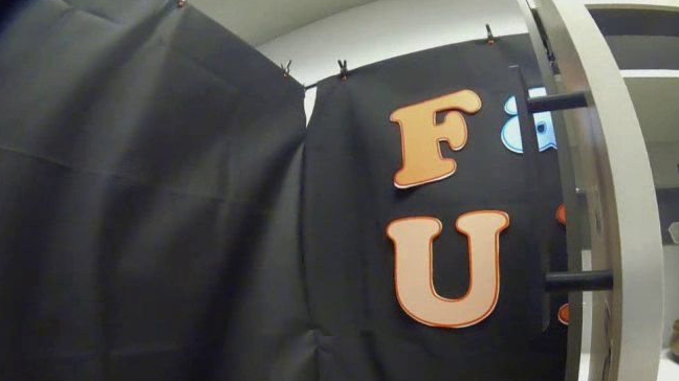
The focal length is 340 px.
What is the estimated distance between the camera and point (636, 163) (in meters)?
0.10

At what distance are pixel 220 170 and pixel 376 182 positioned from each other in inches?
18.10

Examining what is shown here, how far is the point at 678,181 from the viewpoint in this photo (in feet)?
1.22

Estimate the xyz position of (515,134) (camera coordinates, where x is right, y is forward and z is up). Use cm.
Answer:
(47.4, 83.5, 19.7)

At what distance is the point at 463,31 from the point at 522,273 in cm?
101.8

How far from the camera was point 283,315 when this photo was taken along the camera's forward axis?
0.83 metres

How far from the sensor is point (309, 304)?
0.89 m

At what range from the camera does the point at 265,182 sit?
94.1 centimetres

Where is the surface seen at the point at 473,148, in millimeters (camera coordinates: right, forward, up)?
(366, 884, 146)

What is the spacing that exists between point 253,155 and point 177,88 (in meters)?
0.31

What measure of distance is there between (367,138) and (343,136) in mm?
84

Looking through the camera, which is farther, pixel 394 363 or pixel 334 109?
pixel 334 109

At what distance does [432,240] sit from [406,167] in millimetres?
257

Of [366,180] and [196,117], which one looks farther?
[366,180]

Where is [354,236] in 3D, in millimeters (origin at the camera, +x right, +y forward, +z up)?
(45, 1005, -156)

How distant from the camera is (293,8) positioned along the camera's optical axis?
6.795 ft

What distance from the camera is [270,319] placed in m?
0.82

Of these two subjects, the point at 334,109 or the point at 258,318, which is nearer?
the point at 258,318

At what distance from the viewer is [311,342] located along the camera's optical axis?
84.0 centimetres

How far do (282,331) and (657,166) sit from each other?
98.0cm

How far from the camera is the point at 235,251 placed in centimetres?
80.3
